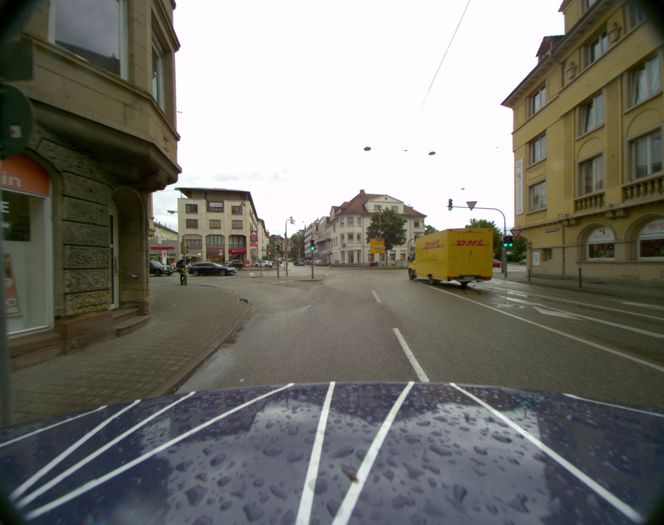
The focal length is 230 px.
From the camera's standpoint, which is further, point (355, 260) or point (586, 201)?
point (355, 260)

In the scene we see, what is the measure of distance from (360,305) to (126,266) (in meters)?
6.51

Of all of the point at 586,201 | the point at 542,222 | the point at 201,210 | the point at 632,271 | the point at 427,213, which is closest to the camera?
the point at 632,271

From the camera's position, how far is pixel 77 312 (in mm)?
3791

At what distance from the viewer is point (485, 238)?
10430mm

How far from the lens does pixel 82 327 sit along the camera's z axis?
153 inches

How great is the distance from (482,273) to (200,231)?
165 feet

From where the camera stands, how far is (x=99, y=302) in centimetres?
413

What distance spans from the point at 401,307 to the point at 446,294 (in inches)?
134

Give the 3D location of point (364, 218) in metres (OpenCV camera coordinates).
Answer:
(6.56, -9.75, 48.93)

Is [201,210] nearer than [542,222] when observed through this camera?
No

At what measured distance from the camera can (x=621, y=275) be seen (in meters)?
11.1

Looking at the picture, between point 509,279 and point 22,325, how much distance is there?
20.9 meters

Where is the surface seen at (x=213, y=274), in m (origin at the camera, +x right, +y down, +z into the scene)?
(-12.17, 0.91, 23.69)

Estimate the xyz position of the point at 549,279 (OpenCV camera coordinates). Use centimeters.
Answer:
(1357, 89, 1464)

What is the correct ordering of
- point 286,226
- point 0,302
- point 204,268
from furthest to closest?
point 204,268
point 286,226
point 0,302

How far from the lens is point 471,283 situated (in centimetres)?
1032

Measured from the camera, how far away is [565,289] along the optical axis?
11.3 m

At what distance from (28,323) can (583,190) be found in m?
21.2

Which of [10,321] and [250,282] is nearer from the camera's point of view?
[10,321]

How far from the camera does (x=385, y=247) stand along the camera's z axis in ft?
146

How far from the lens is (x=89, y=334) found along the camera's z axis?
395 centimetres

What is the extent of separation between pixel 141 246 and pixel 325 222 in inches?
2694
